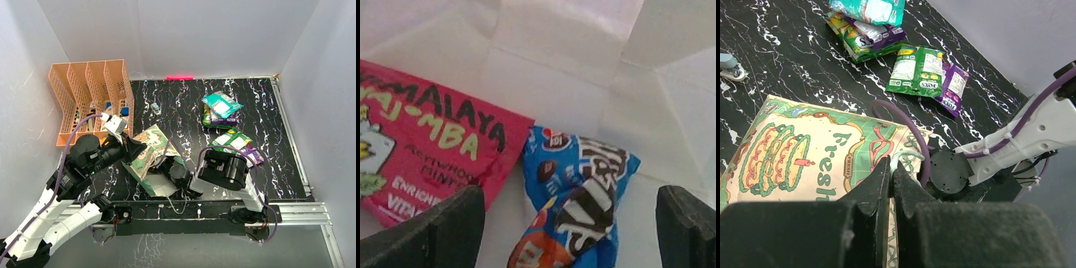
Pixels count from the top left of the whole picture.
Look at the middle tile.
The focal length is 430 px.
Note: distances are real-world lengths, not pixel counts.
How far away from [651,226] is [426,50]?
155mm

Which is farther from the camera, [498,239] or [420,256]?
[498,239]

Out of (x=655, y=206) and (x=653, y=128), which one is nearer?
(x=655, y=206)

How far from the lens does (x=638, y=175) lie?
0.738 ft

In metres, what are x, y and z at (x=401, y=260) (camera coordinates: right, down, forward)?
(-0.026, 0.024, 0.084)

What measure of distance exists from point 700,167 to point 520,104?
4.35 inches

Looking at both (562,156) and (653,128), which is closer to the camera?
(562,156)

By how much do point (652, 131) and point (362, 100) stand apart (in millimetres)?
155

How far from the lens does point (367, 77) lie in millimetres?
214

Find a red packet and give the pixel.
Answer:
[399, 150]

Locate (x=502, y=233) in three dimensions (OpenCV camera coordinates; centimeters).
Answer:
(-1.5, 4.3, 18.8)

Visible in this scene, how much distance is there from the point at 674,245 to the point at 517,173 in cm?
10.3

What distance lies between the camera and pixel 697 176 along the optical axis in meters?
0.235

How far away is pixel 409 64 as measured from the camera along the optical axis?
9.31 inches

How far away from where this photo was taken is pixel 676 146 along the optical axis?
245 millimetres

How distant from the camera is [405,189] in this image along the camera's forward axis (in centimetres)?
18.4

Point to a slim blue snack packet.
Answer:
[571, 231]

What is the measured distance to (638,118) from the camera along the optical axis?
0.826 feet

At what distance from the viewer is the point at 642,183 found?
0.223 m
